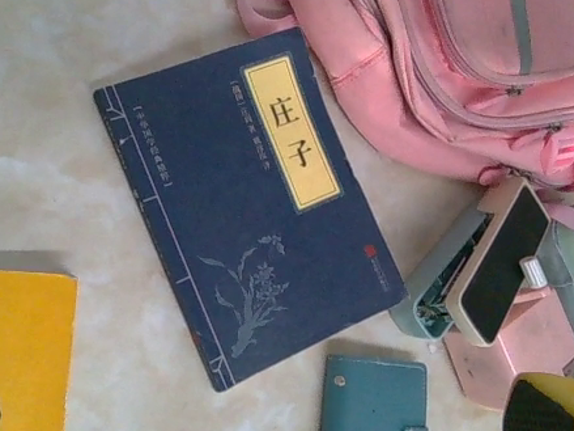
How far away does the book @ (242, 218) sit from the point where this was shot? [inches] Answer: 12.0 inches
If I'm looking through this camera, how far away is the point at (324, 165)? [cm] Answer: 32.6 centimeters
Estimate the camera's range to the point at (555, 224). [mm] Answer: 443 millimeters
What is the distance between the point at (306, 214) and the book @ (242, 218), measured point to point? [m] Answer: 0.041 meters
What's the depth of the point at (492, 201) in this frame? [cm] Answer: 40.2 centimeters
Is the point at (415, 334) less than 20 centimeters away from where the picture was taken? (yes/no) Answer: No
